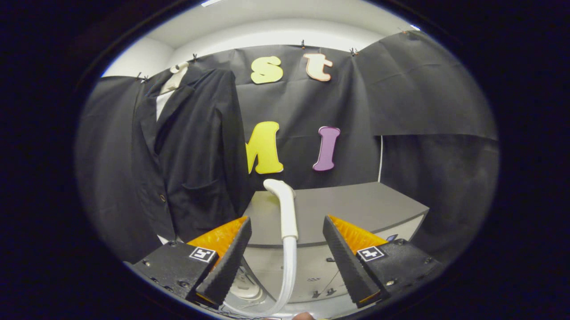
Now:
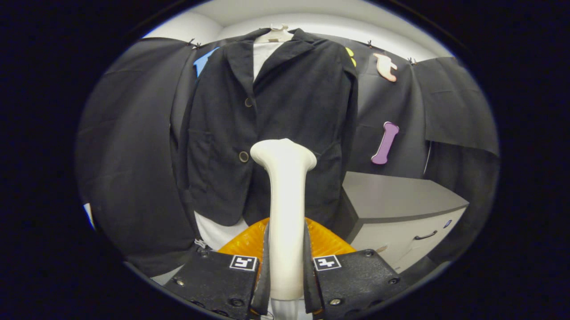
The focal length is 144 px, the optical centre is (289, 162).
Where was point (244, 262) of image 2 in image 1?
on the gripper
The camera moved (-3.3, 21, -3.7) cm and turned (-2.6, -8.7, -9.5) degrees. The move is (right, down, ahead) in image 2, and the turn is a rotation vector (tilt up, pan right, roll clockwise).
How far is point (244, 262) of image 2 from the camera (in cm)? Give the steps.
Same point in image 1: it moves with the camera, so can't triangulate
Depth ≈ 5.8 cm
